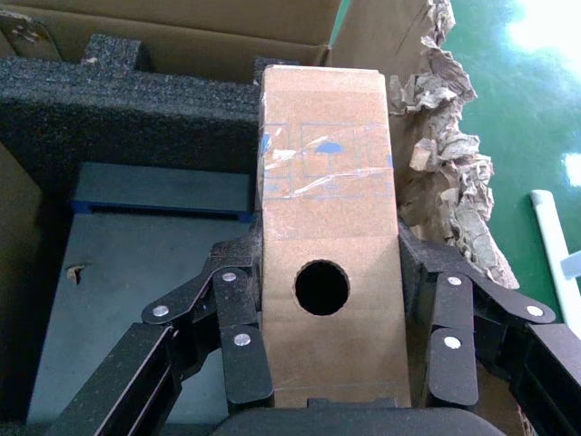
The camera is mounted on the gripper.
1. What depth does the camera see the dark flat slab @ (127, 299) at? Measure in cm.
36.9 cm.
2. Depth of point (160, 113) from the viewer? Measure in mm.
337 mm.
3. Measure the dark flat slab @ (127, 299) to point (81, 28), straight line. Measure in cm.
25.2 cm.
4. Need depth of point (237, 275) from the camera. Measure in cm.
11.8 cm.
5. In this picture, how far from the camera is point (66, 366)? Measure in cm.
34.3 cm.
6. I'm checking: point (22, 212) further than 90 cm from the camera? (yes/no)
No.
